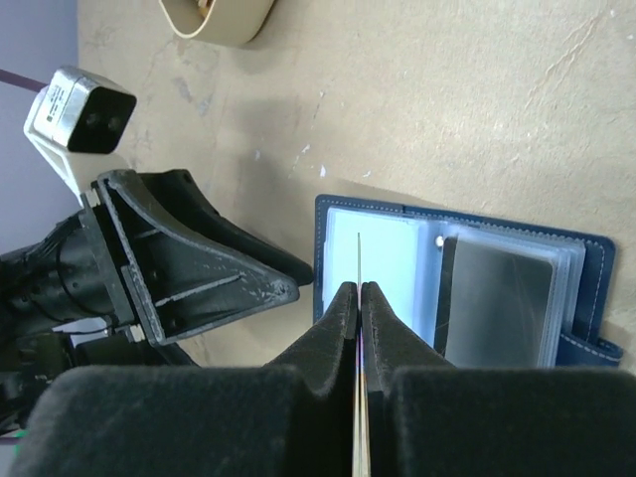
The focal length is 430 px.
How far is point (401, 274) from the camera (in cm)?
22.7
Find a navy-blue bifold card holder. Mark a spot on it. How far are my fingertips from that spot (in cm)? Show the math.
Where the fingertips would meet: pixel (359, 289), depth ≈ 15.0 cm
Navy-blue bifold card holder: pixel (494, 283), depth ≈ 18.9 cm
Ahead = object depth - fingertip depth = 18.9 - 15.0 = 3.9 cm
Right of the fingertips ≈ 5.9 cm
Down from the fingertips ≈ 0.1 cm
Total distance = sqrt(ahead^2 + right^2 + down^2) = sqrt(3.9^2 + 5.9^2 + 0.1^2) = 7.1 cm
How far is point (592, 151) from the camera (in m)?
0.17
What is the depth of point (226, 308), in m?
0.25
